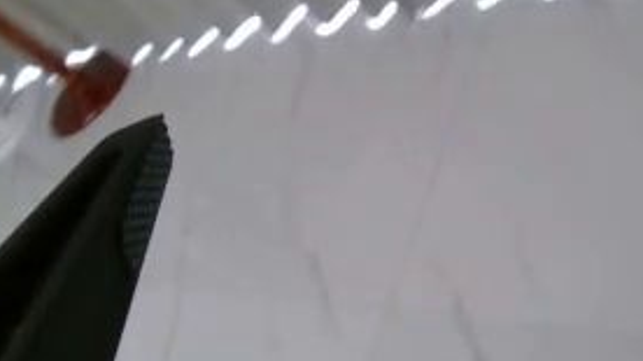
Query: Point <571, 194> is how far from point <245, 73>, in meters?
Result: 1.142 m
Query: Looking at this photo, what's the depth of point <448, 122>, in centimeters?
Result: 157.1 cm
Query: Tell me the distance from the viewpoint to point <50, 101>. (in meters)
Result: 2.769 m
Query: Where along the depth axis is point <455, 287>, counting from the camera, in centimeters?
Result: 134.3 cm
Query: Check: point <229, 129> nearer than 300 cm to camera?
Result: Yes
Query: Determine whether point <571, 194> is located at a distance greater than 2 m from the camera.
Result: No
